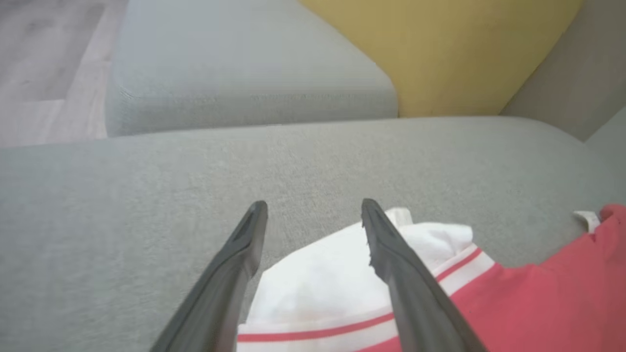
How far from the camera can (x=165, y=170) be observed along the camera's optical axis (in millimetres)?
193

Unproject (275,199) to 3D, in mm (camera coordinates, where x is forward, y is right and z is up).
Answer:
(189, -30, -10)

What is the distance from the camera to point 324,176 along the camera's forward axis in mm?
216

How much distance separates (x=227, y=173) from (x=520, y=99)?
0.774 m

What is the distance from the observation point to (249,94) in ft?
1.245

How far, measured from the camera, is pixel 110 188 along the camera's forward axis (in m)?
0.171

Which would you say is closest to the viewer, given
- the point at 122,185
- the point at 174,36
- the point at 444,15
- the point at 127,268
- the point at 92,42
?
the point at 127,268

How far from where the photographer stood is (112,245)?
14.3cm

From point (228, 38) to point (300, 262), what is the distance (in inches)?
17.64

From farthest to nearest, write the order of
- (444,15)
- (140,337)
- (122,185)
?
1. (444,15)
2. (122,185)
3. (140,337)

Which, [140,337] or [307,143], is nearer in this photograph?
[140,337]

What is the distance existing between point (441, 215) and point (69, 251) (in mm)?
267

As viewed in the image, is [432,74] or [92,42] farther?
[92,42]

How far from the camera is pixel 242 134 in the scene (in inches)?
9.63

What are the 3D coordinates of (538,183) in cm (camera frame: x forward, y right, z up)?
(27.5, 26.8, 0.3)

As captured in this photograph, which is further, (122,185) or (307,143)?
(307,143)

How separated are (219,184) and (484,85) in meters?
0.615

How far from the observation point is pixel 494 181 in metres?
0.259

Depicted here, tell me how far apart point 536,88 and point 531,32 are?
18.6 centimetres

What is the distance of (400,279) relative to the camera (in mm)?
69

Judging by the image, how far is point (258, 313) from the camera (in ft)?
0.404

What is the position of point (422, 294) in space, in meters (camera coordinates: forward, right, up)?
(0.062, 0.029, -0.028)

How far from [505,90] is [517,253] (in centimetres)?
58.3
